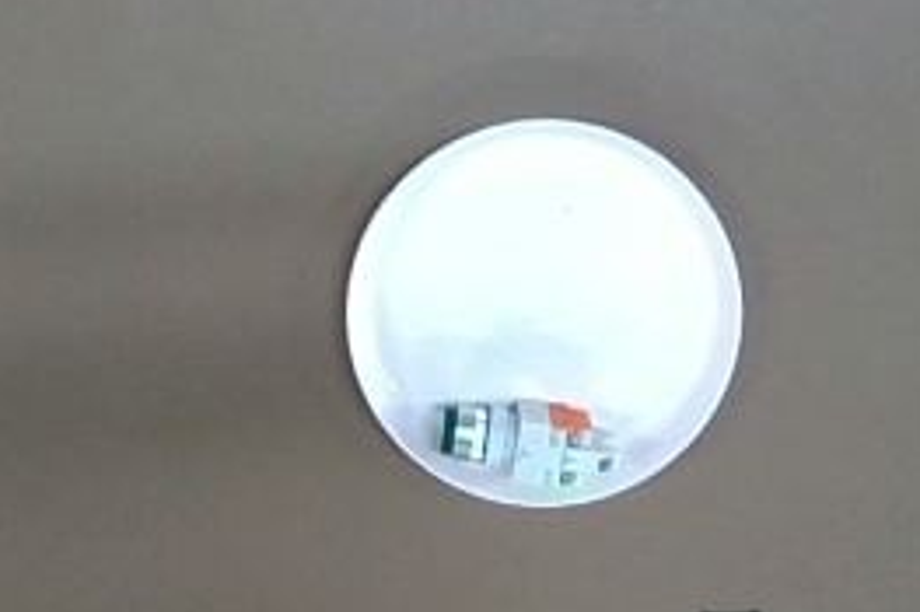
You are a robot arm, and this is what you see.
> Find the true width of the plate at x=547, y=260.
[1] 18.5 cm
[2] 58.3 cm
[3] 103.7 cm
[4] 32.8 cm
1
